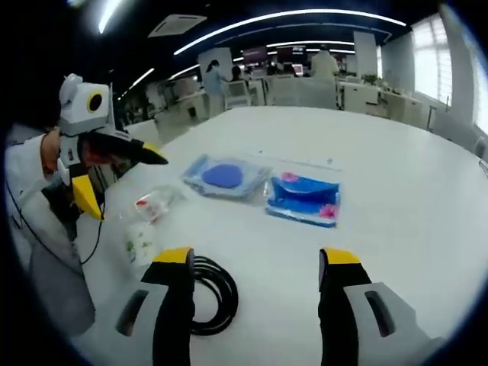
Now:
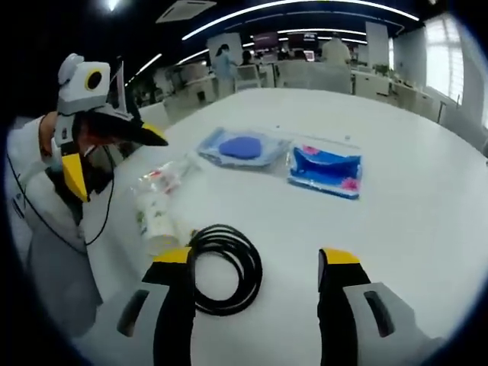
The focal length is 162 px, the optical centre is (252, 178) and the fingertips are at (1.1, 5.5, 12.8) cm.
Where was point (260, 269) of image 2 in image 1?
[236, 296]
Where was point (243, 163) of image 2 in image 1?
[224, 193]
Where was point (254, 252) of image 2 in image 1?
[230, 280]
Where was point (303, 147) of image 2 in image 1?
[283, 175]
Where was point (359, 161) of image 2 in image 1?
[337, 189]
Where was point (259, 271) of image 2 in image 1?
[235, 298]
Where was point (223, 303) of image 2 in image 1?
[204, 325]
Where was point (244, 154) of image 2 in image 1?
[225, 183]
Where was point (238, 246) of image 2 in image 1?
[216, 275]
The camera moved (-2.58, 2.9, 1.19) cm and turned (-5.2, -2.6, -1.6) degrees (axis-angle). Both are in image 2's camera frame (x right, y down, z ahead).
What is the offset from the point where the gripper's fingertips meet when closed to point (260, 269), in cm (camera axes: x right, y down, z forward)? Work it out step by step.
In image 1: (236, 296)
Lens distortion: too large to triangulate
Depth by eye ≈ 16.2 cm
Right of the camera ≈ 0.9 cm
Down from the camera ≈ 10.4 cm
Offset = (right, down, depth) - fingertips = (0.9, 10.4, 16.2) - (1.1, 5.5, 12.8) = (-0.2, 4.9, 3.4) cm
Between the fingers? no
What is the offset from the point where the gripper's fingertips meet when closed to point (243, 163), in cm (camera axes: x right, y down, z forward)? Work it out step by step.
In image 1: (224, 193)
Lens distortion: small
Without the rotation = (224, 193) rotated by (5.2, 2.6, 1.6) degrees = (231, 178)
Disparity in y = 178 - 163 = 15 px
Pixels from centre = 178 - 178 = 0 px
Depth = (focal length × move down - pixels from centre × move ahead) / disparity = (162 × 2.9 - 0 × 1.19) / 15 = (469.8 - 0) / 15 = 469.8 / 15 = 31.3 cm
Right of the camera = (x - centre x) × depth / focal length = (243 - 252) × 31.3 / 162 = -1.7 cm
Down from the camera = (y - centre y) × depth / focal length = (163 - 178) × 31.3 / 162 = -2.9 cm
Offset = (right, down, depth) - fingertips = (-1.7, -2.9, 31.3) - (1.1, 5.5, 12.8) = (-2.8, -8.4, 18.5) cm
Between the fingers? no
